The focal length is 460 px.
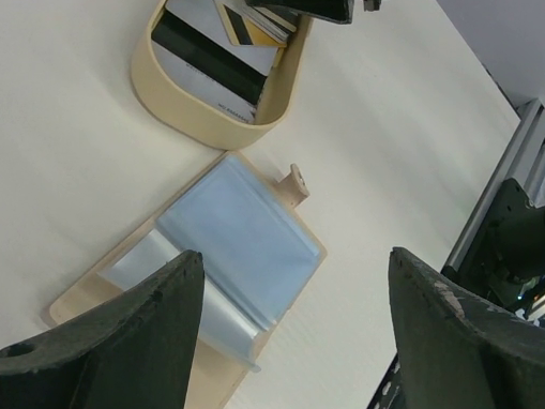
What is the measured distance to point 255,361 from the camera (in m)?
0.282

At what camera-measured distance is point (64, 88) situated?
0.276 metres

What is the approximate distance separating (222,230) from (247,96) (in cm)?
10.7

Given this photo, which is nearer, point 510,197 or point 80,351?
point 80,351

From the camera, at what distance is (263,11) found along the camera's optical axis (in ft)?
1.120

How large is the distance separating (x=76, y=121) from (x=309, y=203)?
0.166 m

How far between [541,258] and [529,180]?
0.591ft

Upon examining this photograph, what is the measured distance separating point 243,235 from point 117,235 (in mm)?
75

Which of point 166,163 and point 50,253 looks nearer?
point 50,253

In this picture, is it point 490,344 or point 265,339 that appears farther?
point 265,339

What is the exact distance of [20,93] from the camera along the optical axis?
26.2 cm

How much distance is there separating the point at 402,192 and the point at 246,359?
21.2 centimetres

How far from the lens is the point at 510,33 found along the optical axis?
0.618 meters

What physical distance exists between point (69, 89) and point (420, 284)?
0.245m

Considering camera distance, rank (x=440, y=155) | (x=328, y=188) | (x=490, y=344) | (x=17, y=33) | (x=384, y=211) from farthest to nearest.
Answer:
(x=440, y=155), (x=384, y=211), (x=328, y=188), (x=17, y=33), (x=490, y=344)

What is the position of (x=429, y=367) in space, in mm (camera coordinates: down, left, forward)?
(36, -34, 99)

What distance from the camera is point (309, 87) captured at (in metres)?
0.390

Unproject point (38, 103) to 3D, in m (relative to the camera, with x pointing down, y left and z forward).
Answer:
(-0.057, 0.131, 0.265)

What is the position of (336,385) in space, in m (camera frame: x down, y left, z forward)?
(0.121, -0.043, 0.307)

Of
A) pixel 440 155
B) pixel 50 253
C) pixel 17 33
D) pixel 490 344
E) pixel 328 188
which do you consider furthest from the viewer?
pixel 440 155

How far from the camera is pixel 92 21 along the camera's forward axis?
300 mm

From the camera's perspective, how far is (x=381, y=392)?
1.066 ft

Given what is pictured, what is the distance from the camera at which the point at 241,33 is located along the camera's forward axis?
34.2cm
